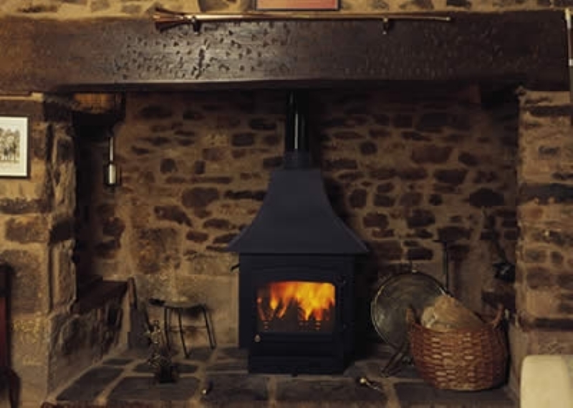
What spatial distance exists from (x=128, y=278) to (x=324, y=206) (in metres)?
1.60

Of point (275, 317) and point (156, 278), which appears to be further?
point (156, 278)

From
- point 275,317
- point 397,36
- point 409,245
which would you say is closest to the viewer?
point 397,36

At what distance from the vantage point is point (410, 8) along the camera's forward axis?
10.4ft

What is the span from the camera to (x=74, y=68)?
3.27 m

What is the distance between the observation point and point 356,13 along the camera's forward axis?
314 centimetres

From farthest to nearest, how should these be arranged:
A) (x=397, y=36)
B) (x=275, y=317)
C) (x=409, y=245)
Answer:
(x=409, y=245), (x=275, y=317), (x=397, y=36)

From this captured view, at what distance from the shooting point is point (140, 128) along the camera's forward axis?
14.8 ft

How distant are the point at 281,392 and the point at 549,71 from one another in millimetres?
2132

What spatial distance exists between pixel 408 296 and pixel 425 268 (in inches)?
11.8

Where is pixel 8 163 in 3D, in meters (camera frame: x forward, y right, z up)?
(3.30, -1.43, 0.21)

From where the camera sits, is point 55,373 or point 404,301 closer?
point 55,373

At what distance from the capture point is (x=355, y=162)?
4453 millimetres

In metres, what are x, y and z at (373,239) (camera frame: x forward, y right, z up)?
(4.45, 0.60, -0.25)

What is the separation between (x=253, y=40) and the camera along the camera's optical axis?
10.5 ft

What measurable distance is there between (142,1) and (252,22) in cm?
57

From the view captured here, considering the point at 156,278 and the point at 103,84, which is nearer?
the point at 103,84

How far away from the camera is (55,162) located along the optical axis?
11.2 feet

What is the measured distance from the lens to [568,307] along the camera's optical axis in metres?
3.23

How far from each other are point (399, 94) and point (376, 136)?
0.33 meters

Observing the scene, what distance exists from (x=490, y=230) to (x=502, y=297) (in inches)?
26.2

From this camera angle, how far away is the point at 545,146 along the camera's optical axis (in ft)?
10.7

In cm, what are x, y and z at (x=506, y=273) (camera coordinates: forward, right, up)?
(387, 133, -42)
